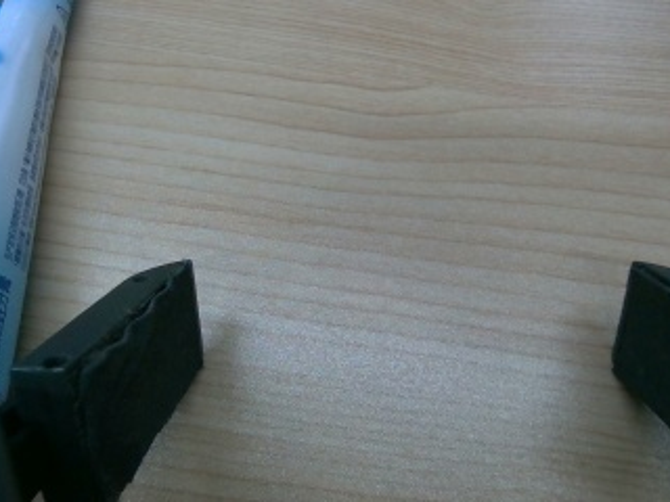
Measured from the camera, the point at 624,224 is four inches away.
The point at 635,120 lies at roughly five inches from the camera.
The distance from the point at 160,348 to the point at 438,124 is four inches.
